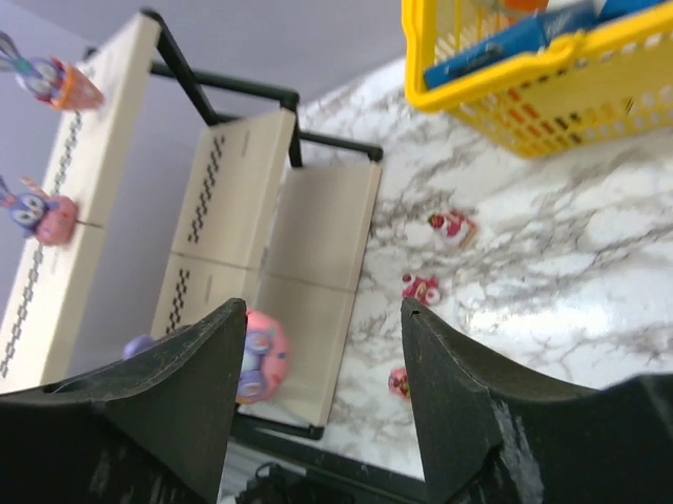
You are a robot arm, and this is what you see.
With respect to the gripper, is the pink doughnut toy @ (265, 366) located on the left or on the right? Left.
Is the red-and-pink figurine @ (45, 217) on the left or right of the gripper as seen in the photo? Left.
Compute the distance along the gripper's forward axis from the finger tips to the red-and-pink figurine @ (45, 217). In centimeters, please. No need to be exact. ~22 cm.
